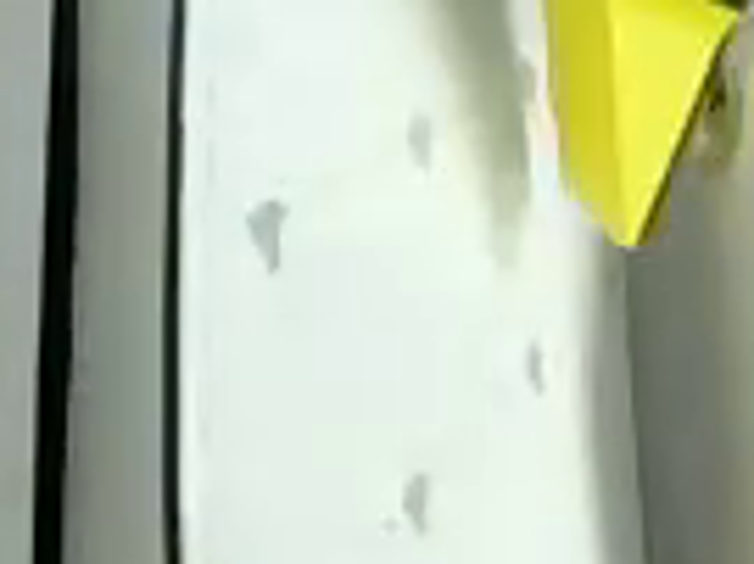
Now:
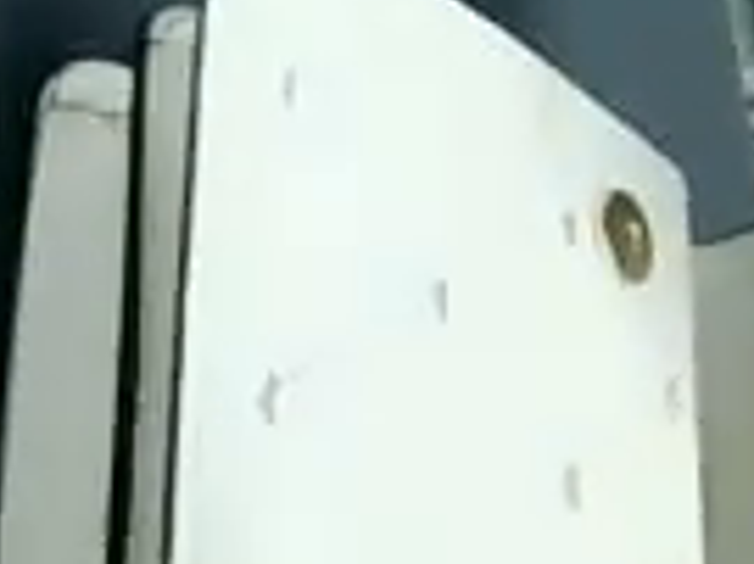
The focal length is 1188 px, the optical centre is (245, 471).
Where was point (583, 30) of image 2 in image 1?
out of view
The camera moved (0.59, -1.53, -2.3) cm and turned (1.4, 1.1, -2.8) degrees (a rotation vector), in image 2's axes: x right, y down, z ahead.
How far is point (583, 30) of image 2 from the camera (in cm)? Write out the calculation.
In image 1: out of view, so can't triangulate
Depth by eye ~ 37.2 cm
